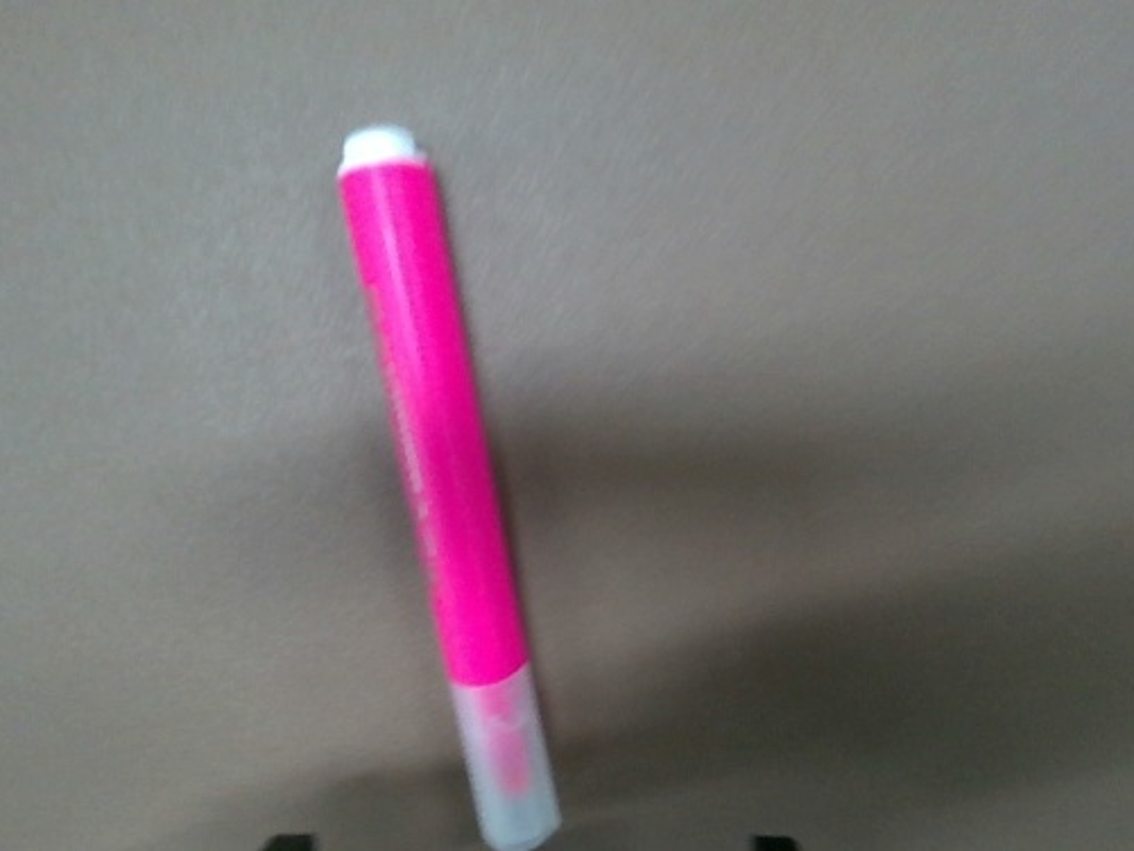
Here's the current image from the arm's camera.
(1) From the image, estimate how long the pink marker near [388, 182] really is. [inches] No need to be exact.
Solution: 5 in
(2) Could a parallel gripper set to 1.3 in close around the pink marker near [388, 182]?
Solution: Yes
